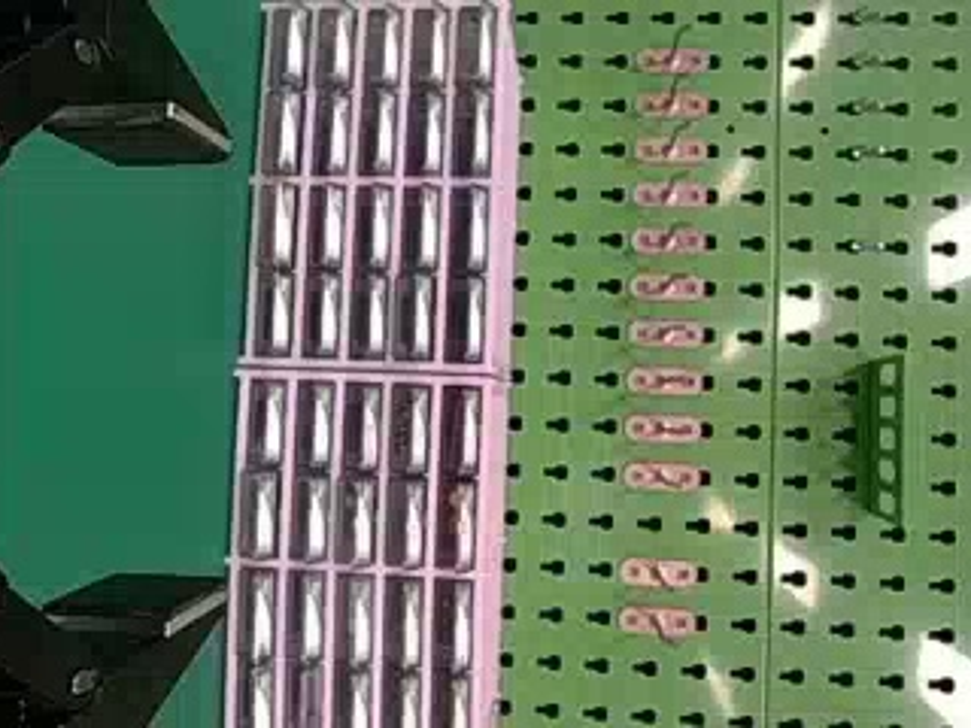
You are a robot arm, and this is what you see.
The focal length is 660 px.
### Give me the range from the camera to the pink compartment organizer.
Approximately 0.556 m.

